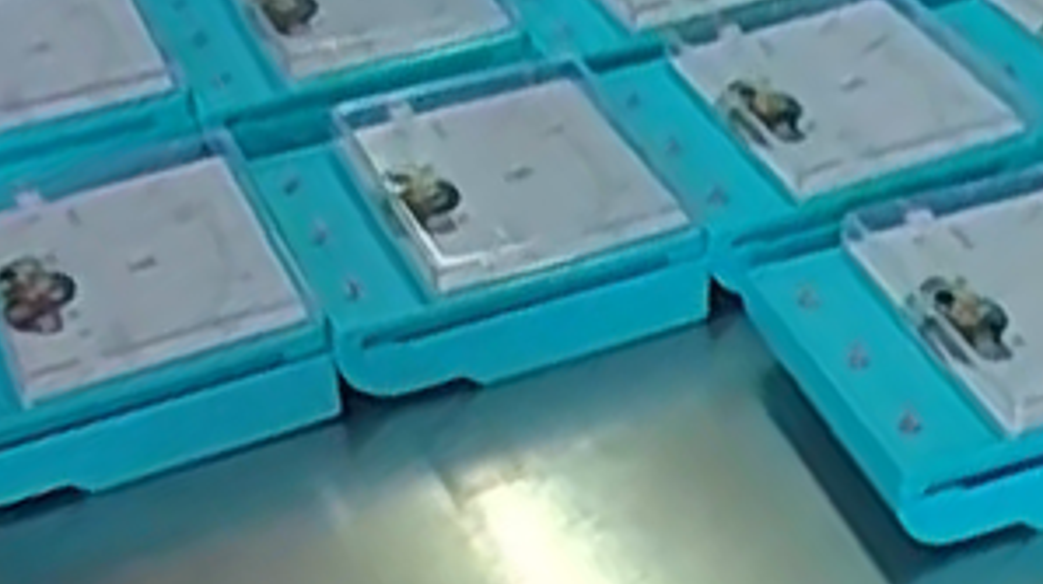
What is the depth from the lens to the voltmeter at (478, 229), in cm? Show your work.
Edge pixels: (296, 264), (660, 157)
Actual size across the line of sight ≈ 11.6 cm
Apparent size = √((660 − 296)² + (264 − 157)²) = 379 px
Focal length ≈ 1970 px
Depth = focal length × actual size ÷ apparent size = 1970 × 11.6 ÷ 379 = 60.3 cm
